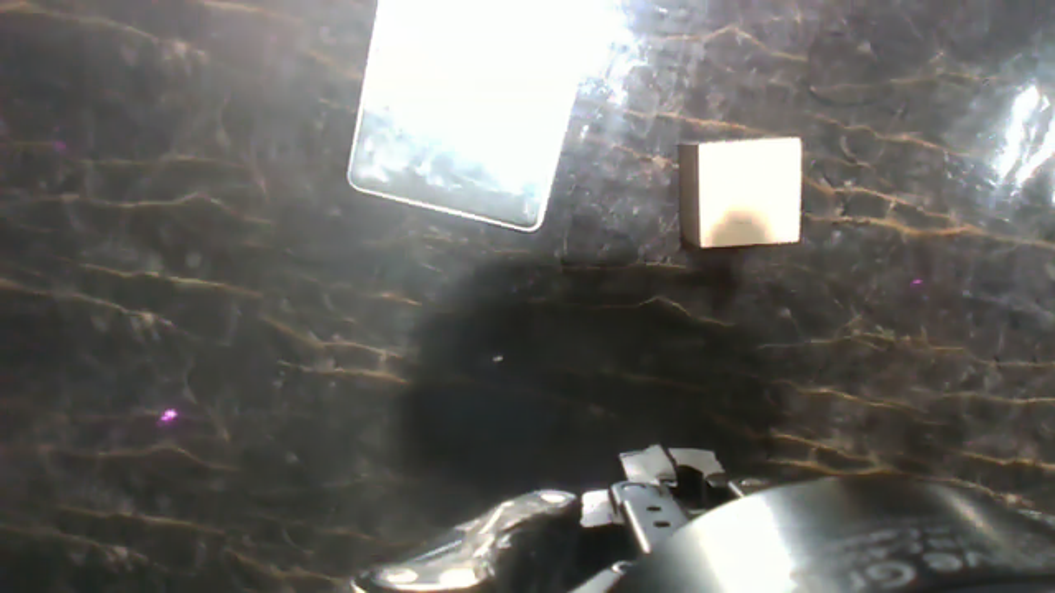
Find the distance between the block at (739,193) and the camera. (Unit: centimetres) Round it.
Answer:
36 centimetres.
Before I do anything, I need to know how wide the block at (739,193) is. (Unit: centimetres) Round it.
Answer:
6 centimetres.
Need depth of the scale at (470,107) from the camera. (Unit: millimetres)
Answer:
393 millimetres.
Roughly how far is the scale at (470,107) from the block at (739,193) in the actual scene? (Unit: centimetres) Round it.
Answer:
15 centimetres.
